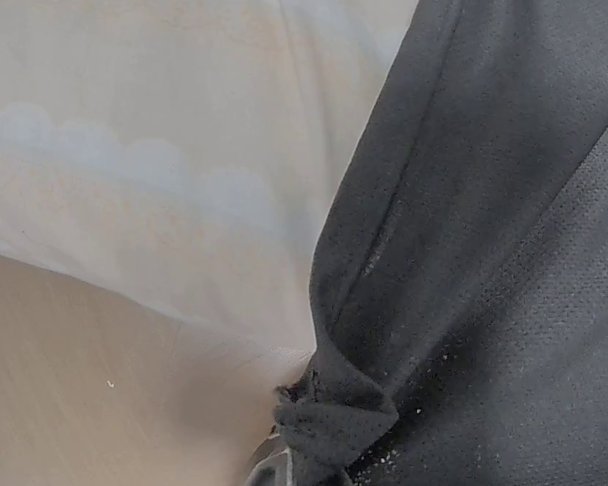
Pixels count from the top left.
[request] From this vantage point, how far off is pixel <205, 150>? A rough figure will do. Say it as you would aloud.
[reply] Five inches
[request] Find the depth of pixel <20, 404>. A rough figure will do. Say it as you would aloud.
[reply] Nineteen inches
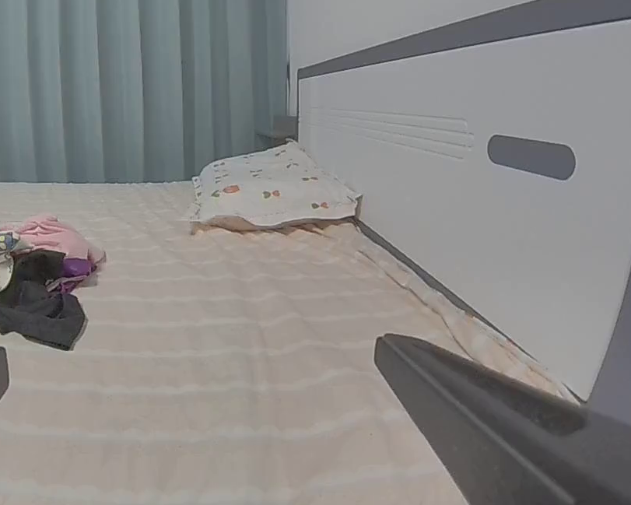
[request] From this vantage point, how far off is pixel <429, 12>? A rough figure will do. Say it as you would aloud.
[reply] Twenty-seven inches
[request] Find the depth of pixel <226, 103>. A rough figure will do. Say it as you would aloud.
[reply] Seventy-two inches
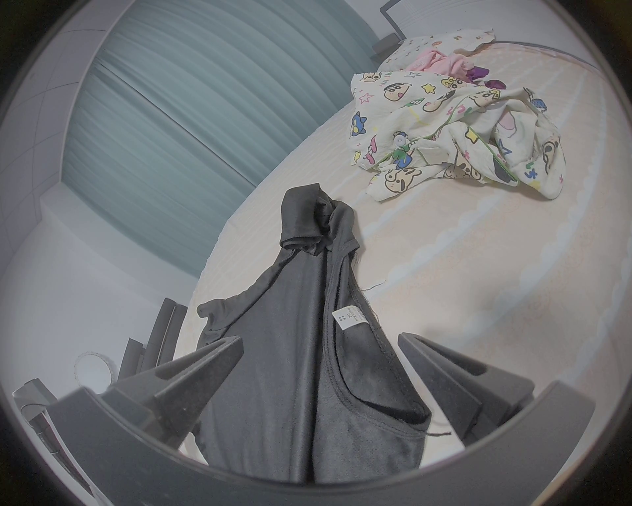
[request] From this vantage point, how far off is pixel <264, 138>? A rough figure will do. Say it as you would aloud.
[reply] Forty-eight inches
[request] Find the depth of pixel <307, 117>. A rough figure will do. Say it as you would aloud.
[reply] Forty-six inches
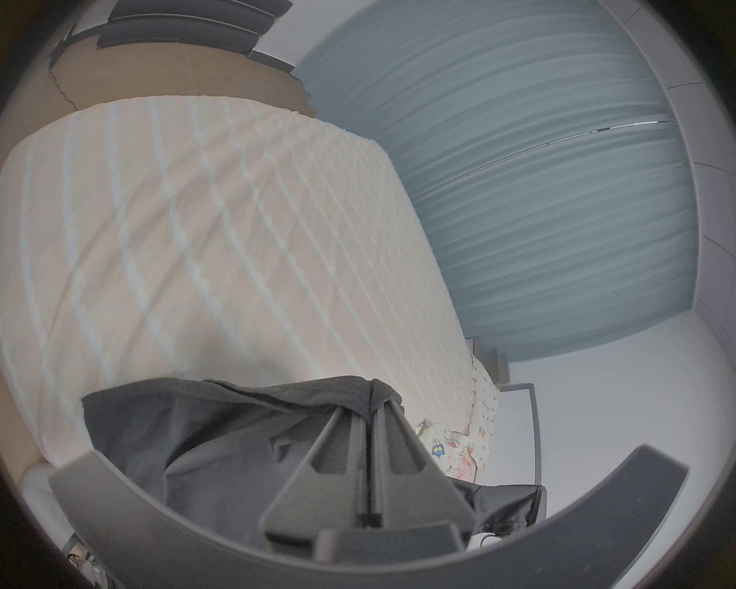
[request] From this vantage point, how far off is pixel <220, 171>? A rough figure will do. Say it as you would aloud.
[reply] Ten inches
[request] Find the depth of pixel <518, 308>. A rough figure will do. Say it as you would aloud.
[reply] Fifty-four inches
